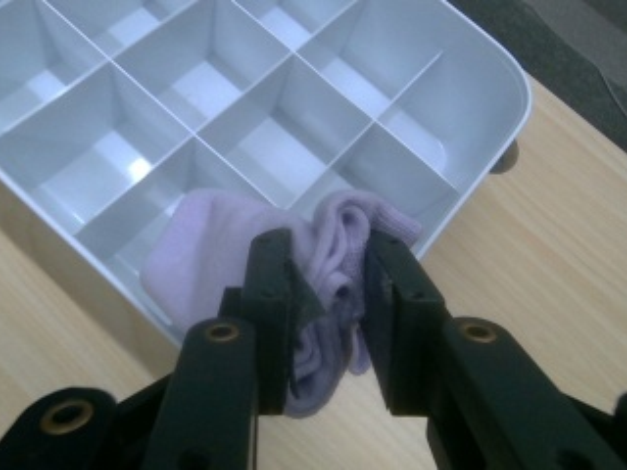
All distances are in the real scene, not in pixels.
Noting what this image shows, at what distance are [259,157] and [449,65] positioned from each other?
0.434ft

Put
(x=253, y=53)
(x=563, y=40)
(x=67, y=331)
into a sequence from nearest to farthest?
(x=67, y=331) < (x=253, y=53) < (x=563, y=40)

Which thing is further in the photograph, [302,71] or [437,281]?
[437,281]

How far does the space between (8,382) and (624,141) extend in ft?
5.001

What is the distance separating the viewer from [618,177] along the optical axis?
345 mm

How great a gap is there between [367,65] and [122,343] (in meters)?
0.247

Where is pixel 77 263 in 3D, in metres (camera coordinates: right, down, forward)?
(-0.136, 0.016, 0.235)

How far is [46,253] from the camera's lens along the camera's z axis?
0.233 m

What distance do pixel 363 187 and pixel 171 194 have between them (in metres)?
0.125

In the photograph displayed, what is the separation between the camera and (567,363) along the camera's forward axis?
0.288m

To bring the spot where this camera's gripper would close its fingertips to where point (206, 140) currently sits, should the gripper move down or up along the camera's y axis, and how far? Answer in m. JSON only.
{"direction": "up", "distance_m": 0.059}

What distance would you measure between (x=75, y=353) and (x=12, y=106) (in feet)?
0.524

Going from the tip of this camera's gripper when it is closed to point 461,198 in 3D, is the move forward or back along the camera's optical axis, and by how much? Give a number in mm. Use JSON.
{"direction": "forward", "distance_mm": 100}

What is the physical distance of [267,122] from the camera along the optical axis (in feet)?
0.945

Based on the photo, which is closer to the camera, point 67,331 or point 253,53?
point 67,331

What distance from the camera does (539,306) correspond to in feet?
0.968

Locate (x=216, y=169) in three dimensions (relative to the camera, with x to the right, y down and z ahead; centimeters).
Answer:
(-5.3, -3.6, 22.8)

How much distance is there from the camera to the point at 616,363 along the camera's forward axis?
11.65 inches

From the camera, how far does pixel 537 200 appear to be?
12.61 inches

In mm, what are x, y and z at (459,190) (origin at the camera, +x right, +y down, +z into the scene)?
(77, -23, 231)

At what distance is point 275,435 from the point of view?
0.234m

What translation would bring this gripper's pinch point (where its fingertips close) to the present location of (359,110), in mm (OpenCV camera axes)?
(25, -77, 131)

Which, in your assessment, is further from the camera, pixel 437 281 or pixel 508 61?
pixel 437 281

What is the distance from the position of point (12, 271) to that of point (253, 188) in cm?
14.6

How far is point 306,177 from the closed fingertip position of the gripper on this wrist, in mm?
175

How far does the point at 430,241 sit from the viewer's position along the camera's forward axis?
20.1cm

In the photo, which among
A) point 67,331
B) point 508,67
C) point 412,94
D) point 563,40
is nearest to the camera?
point 67,331
